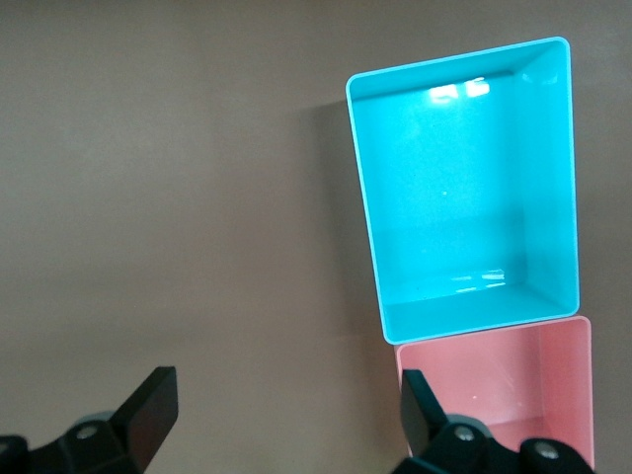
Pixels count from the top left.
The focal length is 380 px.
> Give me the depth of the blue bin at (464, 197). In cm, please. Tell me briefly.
53.7 centimetres, roughly.
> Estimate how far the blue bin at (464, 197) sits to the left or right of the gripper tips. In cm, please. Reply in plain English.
Roughly 22.0 centimetres to the right for the blue bin at (464, 197).
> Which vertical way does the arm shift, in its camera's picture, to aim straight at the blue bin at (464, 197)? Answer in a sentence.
The gripper should go up.
